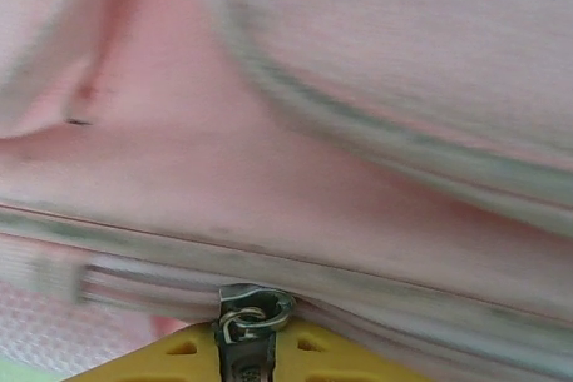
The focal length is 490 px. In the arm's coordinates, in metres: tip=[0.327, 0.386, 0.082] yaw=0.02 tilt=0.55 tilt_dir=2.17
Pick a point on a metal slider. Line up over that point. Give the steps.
Metal slider: pixel (253, 311)
Spot straight below the gripper: (258, 356)
Error right in the picture ≈ 0.001 m
Error up in the picture ≈ 0.010 m
Picture right, in the arm's axes = (cos(yaw), sin(yaw)) = (cos(0.02), sin(0.02)) = (1.000, 0.020)
Picture up, in the arm's axes = (-sin(yaw), cos(yaw)) = (-0.020, 1.000)
Move = error right * picture right + error up * picture up = 0.001 * (1.000, 0.020) + 0.010 * (-0.020, 1.000) = (0.001, 0.010) m
Goal = tip + move = (0.327, 0.386) + (0.001, 0.010) = (0.328, 0.396) m
Length of the move = sqrt(0.001^2 + 0.010^2) = 0.010 m
Lined up to begin with (within 0.02 m)? 0.010 < 0.02, so yes
